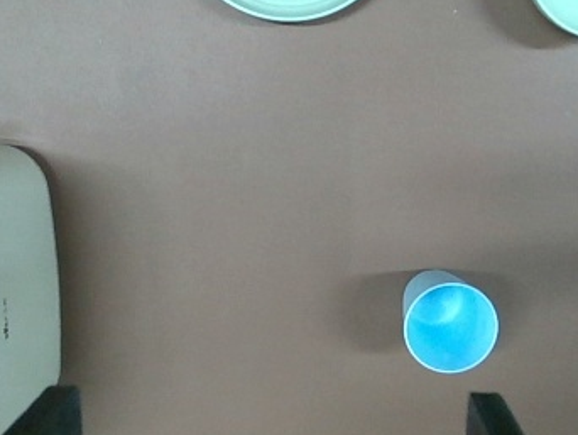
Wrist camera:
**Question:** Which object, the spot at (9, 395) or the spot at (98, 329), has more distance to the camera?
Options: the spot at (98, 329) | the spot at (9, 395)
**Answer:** the spot at (98, 329)

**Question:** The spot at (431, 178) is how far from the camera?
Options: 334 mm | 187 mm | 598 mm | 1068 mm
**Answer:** 598 mm

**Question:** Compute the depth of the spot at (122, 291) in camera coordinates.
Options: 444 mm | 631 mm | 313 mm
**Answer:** 631 mm

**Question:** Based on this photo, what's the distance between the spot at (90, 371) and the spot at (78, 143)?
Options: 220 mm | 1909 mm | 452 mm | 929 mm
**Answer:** 220 mm

